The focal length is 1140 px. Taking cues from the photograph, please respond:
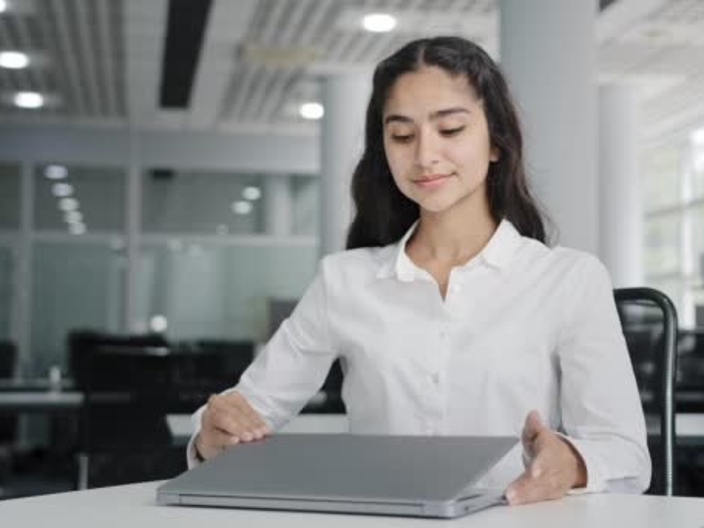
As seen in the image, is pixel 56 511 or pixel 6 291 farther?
pixel 6 291

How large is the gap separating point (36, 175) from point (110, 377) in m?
7.53

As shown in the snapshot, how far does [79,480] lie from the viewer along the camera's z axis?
4528mm

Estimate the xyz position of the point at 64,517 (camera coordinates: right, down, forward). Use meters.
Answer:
(-0.27, 0.24, 1.08)

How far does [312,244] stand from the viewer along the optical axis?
1175 centimetres

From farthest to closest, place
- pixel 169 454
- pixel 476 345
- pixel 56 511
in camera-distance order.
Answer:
pixel 169 454, pixel 476 345, pixel 56 511

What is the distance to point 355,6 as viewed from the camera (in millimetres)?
7091

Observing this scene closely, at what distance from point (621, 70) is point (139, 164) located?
503 cm

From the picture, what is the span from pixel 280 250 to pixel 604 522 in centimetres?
1072

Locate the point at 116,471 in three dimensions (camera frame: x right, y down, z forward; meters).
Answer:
(-0.90, 0.79, 4.34)

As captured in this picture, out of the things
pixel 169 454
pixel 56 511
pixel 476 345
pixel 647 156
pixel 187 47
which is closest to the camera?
pixel 56 511

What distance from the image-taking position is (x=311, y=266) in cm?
1185

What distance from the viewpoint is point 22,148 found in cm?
1117

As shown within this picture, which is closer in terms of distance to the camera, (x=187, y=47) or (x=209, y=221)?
(x=187, y=47)

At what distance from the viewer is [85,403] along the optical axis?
4.27 m

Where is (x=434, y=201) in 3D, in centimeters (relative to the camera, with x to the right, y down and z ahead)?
(12, -9, 161)

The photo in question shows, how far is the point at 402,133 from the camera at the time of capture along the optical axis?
1.60m

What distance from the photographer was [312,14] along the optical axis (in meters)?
7.25

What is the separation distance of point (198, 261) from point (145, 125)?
1.47 m

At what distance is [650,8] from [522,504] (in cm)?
622

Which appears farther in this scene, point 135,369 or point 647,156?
point 647,156

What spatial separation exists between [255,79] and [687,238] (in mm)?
4459

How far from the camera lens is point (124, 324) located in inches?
447
